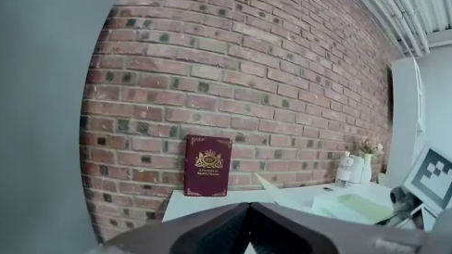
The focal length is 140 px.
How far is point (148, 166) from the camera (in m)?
0.44
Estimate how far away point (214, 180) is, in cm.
47.7
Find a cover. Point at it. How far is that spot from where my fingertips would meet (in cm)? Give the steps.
Where the fingertips would meet: pixel (256, 195), depth ~ 11.0 cm
Cover: pixel (207, 153), depth ~ 46.6 cm
Ahead = object depth - fingertip depth = 46.6 - 11.0 = 35.6 cm
Right of the fingertips ~ -14.6 cm
Down from the fingertips ~ 2.1 cm
Distance = sqrt(ahead**2 + right**2 + down**2) = sqrt(35.6**2 + (-14.6)**2 + 2.1**2) = 38.5 cm
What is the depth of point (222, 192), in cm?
48.8
